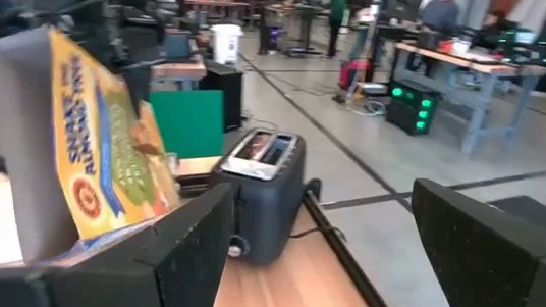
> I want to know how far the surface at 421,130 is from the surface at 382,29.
1438 millimeters.
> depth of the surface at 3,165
664 millimeters.
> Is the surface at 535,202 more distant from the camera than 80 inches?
Yes.
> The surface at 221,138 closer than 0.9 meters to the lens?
No.
